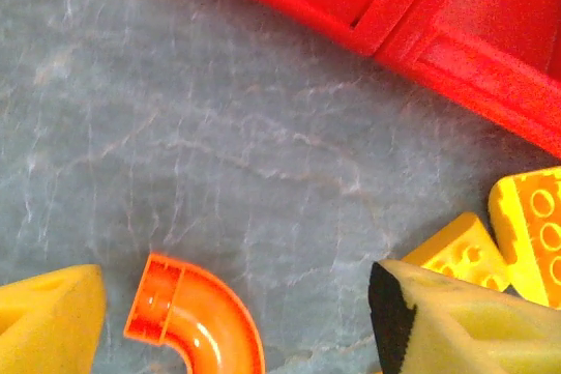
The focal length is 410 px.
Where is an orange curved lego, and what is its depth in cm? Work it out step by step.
Position in the image: (186, 312)
Opposite edges: (134, 303), (260, 345)
Span in the image = √((260 − 134)² + (345 − 303)²) = 133 px
Physical span ≈ 5.6 cm
Depth = focal length × physical span ÷ span in the image = 410 × 5.6 ÷ 133 = 17.3 cm
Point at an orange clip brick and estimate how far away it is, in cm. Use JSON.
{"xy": [527, 203], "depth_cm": 19.6}
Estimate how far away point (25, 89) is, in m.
0.185
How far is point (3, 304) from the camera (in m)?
0.072
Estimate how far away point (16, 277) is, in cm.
17.1
